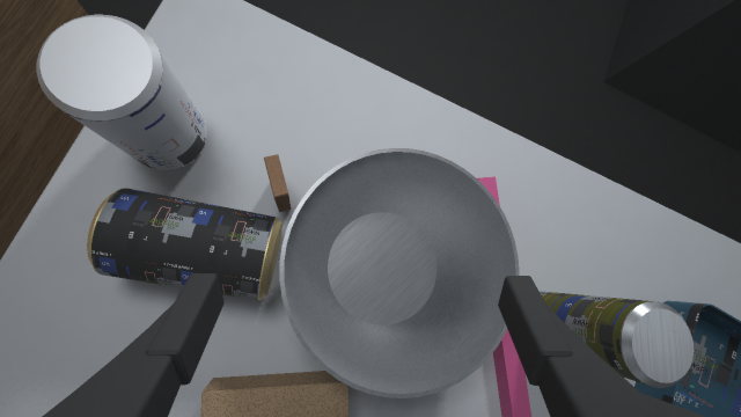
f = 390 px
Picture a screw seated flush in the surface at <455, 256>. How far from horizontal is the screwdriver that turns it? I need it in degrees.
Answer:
37°.
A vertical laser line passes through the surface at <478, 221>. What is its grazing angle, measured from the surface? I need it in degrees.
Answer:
17°.
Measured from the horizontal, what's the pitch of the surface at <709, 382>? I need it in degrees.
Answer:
0°.
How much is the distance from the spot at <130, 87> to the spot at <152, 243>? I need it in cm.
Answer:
10.3 centimetres.
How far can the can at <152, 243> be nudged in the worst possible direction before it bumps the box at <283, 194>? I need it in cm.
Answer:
0.8 centimetres.
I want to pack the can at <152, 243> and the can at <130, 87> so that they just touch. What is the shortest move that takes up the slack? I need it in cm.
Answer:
2.4 centimetres.
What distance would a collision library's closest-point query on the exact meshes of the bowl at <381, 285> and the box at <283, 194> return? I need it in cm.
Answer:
1.1 centimetres.
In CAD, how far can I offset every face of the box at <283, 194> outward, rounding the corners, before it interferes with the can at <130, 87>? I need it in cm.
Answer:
6.3 centimetres.
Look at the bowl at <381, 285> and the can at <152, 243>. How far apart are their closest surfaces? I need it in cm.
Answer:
0.9 centimetres.
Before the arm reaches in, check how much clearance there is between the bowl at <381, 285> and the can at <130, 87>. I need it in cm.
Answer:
10.2 centimetres.
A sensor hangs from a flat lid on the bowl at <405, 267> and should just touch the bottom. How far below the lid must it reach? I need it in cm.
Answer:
7.6 centimetres.
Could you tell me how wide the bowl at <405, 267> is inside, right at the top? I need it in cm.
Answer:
16.9 centimetres.
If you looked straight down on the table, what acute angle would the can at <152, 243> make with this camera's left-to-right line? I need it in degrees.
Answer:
10°.
